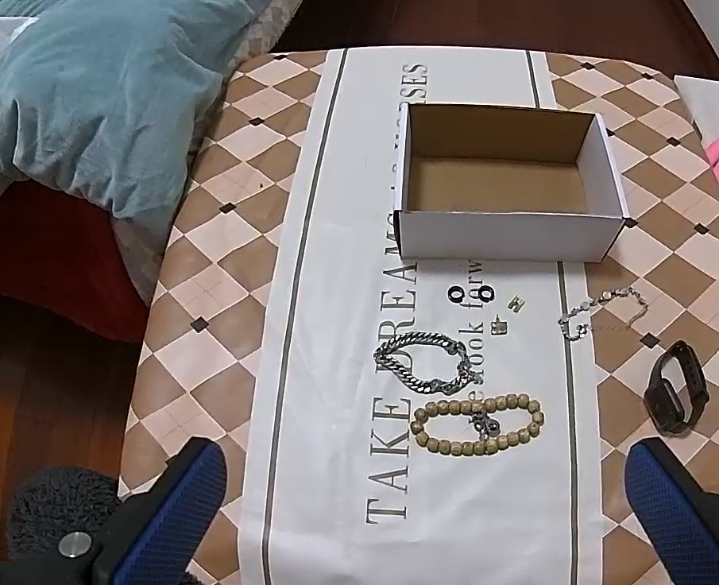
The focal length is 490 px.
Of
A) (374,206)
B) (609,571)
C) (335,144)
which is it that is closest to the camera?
(609,571)

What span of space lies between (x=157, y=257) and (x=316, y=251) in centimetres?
19.3

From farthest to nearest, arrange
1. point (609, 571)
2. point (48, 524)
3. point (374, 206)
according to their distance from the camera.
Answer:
point (374, 206) → point (48, 524) → point (609, 571)

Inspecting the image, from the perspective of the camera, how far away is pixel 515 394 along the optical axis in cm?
34.2

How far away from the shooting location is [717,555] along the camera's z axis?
0.195 ft

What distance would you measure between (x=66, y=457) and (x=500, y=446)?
871 mm

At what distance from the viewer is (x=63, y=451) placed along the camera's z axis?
0.814 m

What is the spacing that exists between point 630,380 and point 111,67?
0.546 metres

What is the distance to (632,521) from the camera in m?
0.289

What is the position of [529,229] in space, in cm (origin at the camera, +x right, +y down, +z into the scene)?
(12.8, -4.8, 35.2)

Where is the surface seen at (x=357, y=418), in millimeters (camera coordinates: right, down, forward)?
(-3, 93, 355)

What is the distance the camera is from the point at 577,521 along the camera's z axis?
0.978 ft

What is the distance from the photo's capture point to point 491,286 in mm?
391

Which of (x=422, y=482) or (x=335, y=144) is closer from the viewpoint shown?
(x=422, y=482)

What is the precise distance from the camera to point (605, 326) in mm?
362

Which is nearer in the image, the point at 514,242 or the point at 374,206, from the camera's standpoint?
the point at 514,242

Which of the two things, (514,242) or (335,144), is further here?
(335,144)

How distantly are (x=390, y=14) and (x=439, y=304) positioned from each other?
1255 mm

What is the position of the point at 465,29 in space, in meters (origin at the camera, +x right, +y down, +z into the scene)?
(0.288, -0.766, 1.247)

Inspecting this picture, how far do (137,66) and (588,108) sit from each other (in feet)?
1.567

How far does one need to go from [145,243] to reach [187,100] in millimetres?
152

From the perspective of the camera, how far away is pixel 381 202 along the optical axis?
1.445 feet

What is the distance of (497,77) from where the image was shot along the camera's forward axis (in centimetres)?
50.5
